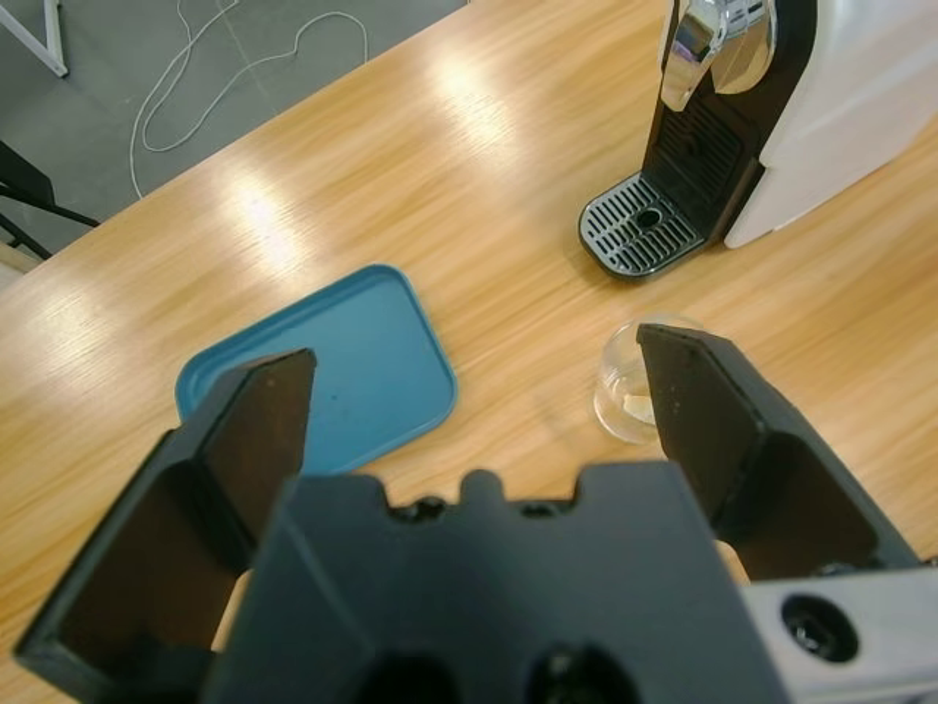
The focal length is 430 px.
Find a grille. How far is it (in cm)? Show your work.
Location: (633, 228)
Edge pixels: (602, 195), (666, 266)
Span in the image = √((666 - 602)² + (266 - 195)²) = 96 px
True span ≈ 8.2 cm
Distance from the camera = focal length · true span / span in the image = 430 · 8.2 / 96 = 36.7 cm
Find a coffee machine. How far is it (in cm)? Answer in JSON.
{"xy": [789, 99], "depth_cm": 21.8}
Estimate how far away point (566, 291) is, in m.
0.377
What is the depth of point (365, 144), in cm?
46.4
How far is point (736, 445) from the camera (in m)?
0.081
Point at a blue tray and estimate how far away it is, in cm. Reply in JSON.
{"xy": [386, 380], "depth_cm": 37.9}
